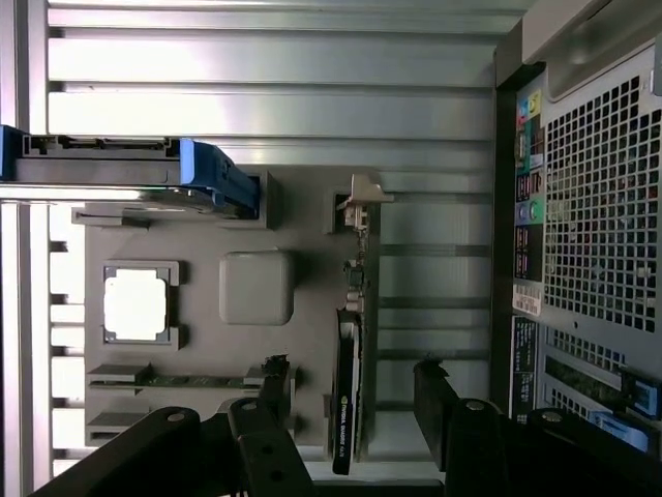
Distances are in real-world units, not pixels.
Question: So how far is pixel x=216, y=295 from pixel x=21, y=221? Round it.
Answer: 16 centimetres

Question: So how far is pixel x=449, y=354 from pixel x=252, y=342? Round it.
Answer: 15 centimetres

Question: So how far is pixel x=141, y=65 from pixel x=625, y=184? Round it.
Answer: 32 centimetres

